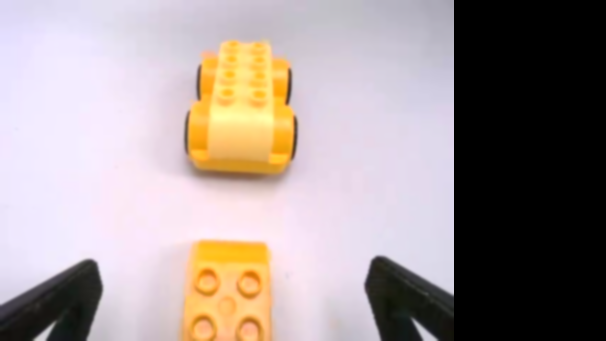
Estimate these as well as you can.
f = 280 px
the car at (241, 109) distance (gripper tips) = 0.08 metres
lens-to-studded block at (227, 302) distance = 0.10 metres
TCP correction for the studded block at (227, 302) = 0.00 metres to the left and 0.01 metres down
